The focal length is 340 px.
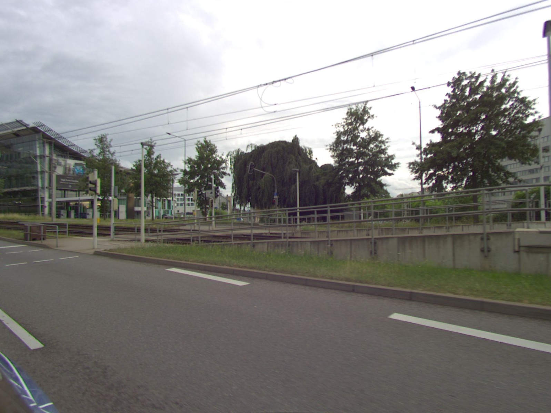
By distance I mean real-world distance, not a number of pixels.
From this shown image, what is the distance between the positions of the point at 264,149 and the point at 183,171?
34.6 ft

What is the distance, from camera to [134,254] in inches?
434

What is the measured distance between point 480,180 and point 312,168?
1645cm

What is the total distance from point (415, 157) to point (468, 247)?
85.4 feet

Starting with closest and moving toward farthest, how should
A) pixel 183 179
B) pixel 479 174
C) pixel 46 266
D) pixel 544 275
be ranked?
pixel 544 275 → pixel 46 266 → pixel 479 174 → pixel 183 179

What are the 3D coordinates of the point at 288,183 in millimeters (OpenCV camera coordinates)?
(1464, -2502, 39092)

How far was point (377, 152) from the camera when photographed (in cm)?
3087

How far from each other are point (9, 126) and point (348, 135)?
8448 cm

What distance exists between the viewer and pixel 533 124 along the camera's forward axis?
80.1 ft

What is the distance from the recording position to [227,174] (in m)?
43.8

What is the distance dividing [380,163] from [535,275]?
24938mm

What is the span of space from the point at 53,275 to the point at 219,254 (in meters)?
4.03

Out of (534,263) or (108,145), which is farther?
(108,145)

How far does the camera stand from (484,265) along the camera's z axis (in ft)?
22.2

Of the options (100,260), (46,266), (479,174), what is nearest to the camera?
(46,266)

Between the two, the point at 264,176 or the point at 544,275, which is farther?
the point at 264,176

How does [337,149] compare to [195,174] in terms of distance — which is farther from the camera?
[195,174]

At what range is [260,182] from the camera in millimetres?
36499

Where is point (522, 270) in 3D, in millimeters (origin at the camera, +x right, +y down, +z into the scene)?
(4682, 1182, 6314)

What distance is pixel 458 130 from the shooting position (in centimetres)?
2690

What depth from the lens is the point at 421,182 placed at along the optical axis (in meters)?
28.7

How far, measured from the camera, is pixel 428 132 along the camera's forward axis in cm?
2831

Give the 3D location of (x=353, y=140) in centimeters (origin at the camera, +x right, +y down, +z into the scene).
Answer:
(717, -584, 3106)
